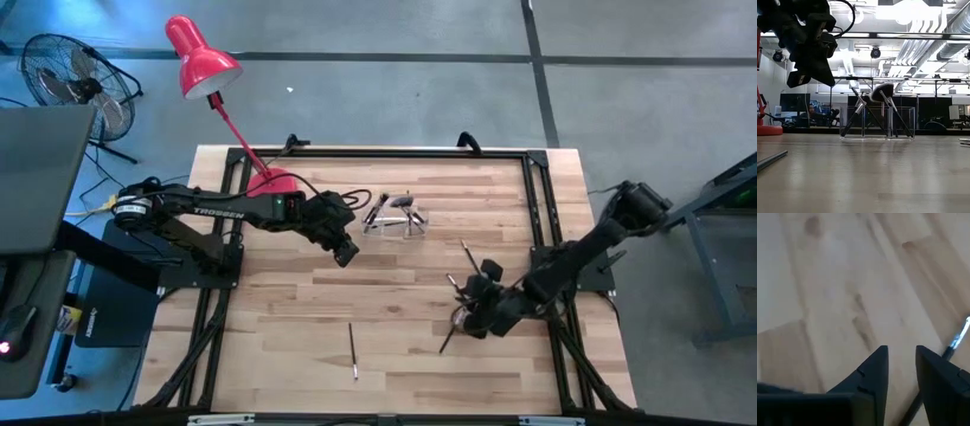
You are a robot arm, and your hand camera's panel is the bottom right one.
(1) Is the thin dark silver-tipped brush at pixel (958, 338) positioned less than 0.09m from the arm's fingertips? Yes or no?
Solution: Yes
